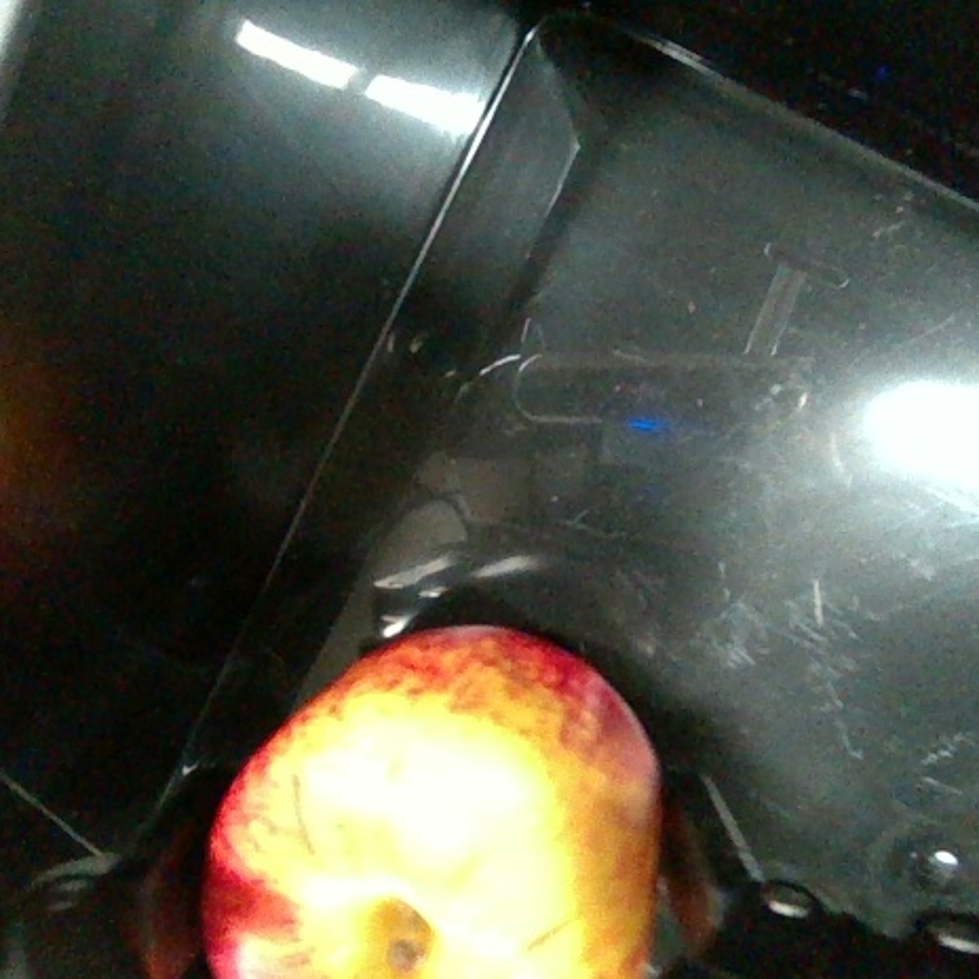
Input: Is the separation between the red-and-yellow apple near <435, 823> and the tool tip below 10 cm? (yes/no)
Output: Yes.
